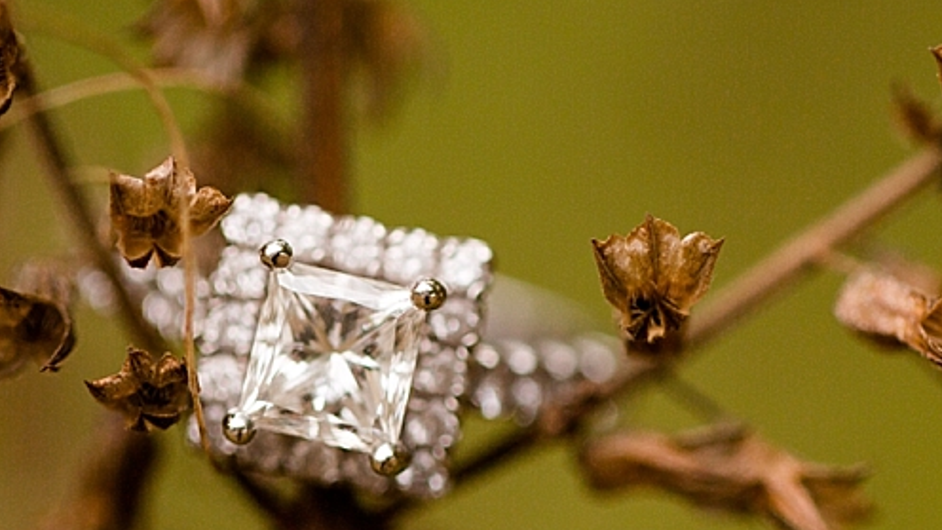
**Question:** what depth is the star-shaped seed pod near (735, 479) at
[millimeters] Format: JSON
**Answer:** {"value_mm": 78}

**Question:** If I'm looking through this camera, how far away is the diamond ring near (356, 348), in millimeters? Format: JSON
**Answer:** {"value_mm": 73}

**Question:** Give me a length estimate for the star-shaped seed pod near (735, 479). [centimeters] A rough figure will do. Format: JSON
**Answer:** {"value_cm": 1}

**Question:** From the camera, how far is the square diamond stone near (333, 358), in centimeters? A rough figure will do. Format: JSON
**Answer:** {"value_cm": 7}

